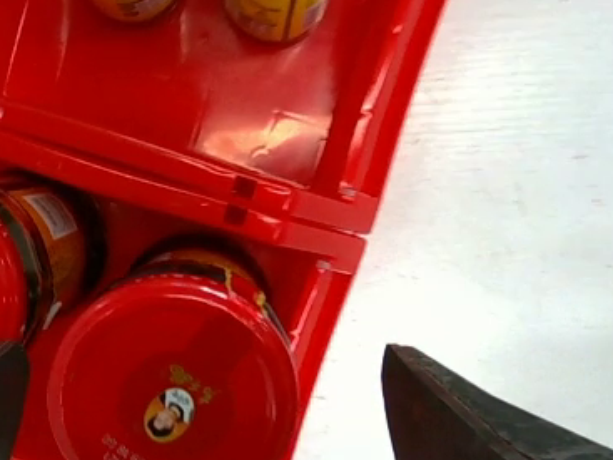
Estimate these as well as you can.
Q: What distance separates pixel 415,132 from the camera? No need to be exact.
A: 31 cm.
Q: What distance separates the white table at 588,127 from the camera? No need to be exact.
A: 31 cm.
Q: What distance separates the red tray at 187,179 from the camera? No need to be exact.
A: 22 cm.
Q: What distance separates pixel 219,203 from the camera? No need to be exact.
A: 22 cm.
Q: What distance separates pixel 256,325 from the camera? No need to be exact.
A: 17 cm.
